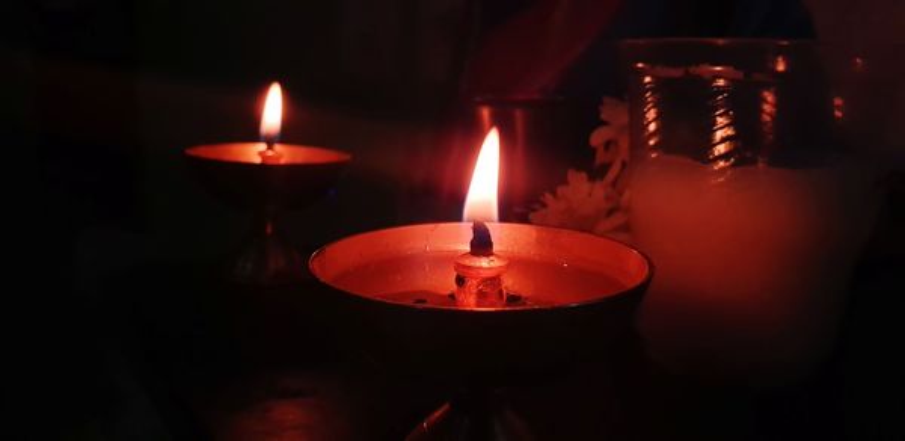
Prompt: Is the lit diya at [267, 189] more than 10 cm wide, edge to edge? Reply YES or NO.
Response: NO

